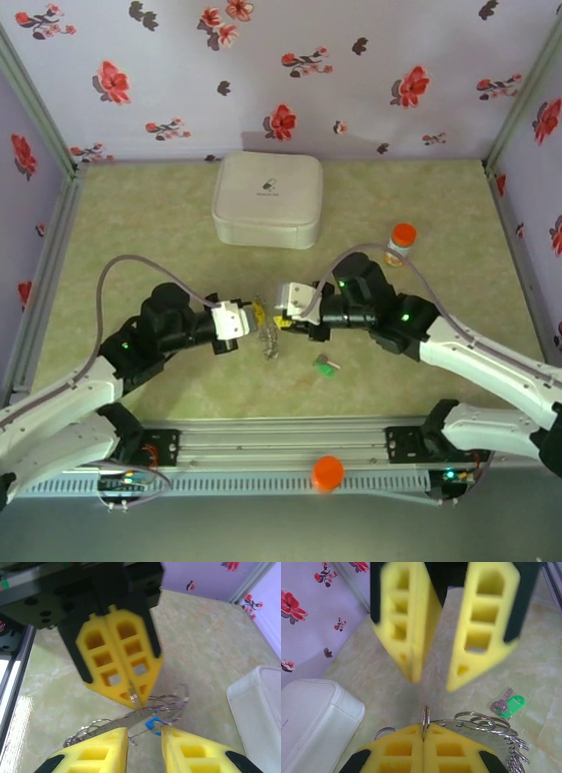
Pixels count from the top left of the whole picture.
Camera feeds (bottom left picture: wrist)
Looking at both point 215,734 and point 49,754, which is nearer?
point 49,754

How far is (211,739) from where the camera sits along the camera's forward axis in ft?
1.100

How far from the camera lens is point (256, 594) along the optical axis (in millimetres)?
687

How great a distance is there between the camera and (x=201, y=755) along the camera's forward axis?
72 mm

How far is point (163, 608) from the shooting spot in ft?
1.744

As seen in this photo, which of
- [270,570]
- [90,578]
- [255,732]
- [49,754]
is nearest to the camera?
[90,578]

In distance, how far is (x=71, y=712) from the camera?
0.287 meters

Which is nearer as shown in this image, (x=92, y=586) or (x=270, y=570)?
(x=92, y=586)

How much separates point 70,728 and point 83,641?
22.5 cm

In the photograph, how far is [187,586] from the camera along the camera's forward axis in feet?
2.297

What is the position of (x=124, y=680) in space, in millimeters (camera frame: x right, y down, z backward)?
(-10, 7, -104)

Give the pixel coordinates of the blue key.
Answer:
(152,723)

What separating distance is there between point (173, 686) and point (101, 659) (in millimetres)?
294

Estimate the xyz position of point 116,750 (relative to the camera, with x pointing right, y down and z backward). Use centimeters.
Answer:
(-1.0, 3.3, -6.7)

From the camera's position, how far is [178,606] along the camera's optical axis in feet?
1.838

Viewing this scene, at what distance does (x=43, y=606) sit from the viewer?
0.319 feet

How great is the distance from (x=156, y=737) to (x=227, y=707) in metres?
0.194

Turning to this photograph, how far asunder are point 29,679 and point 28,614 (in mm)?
241
